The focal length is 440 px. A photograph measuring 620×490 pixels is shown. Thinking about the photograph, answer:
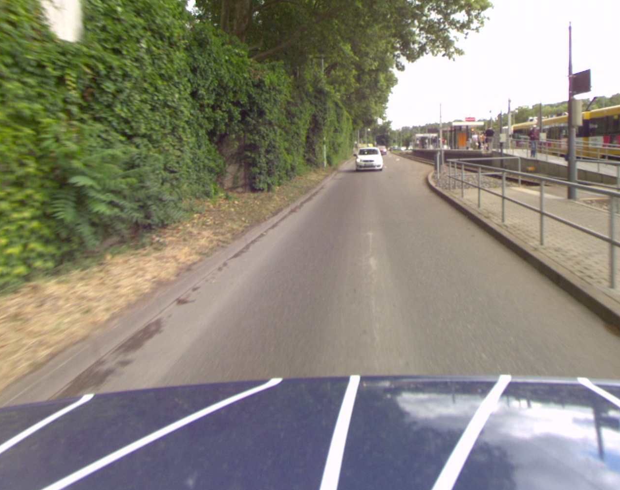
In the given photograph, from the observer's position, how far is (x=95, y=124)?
5574mm

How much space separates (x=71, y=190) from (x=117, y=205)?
133cm

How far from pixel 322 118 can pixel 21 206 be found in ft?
64.0

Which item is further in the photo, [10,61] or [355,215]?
[355,215]

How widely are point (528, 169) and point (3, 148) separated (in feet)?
73.4

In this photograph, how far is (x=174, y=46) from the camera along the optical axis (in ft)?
25.8

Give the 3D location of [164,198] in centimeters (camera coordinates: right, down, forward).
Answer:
(-223, -77, 724)

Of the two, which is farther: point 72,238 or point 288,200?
point 288,200

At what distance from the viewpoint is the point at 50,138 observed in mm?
4867

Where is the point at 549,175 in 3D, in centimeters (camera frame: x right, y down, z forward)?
(1101, -311, 1914)

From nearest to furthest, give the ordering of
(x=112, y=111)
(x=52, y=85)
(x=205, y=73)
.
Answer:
(x=52, y=85) → (x=112, y=111) → (x=205, y=73)

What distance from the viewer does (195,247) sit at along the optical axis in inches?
286

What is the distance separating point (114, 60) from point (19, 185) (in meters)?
2.00

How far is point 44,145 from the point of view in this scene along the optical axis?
4.74 m

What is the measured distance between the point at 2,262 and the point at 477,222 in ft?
23.5

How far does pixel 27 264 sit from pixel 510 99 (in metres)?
52.8

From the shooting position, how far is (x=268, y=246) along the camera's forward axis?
26.5 feet

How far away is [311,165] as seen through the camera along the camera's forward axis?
2376 cm

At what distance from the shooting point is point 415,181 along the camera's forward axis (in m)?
19.7

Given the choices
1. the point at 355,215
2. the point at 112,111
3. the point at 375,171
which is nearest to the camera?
the point at 112,111

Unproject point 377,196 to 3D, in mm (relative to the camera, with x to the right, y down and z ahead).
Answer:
(2311, -1627, 14628)

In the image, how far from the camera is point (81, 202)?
15.1 feet

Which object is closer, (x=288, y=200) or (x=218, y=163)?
(x=218, y=163)
